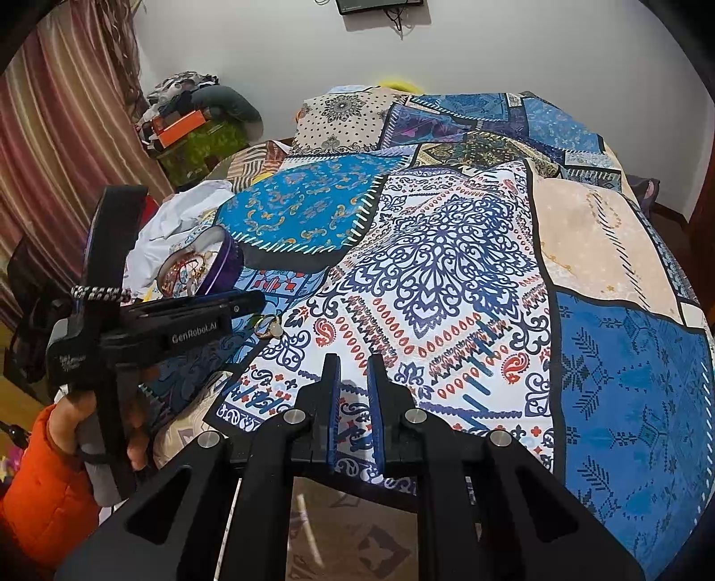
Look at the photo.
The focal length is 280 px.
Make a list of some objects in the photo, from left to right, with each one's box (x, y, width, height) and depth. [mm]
white cloth: [123, 180, 111, 117]; 695 mm
pile of clothes: [136, 71, 125, 83]; 1026 mm
orange box: [158, 110, 48, 37]; 1085 mm
gold bracelet: [254, 314, 29, 25]; 172 mm
yellow plastic object: [379, 80, 46, 14]; 1080 mm

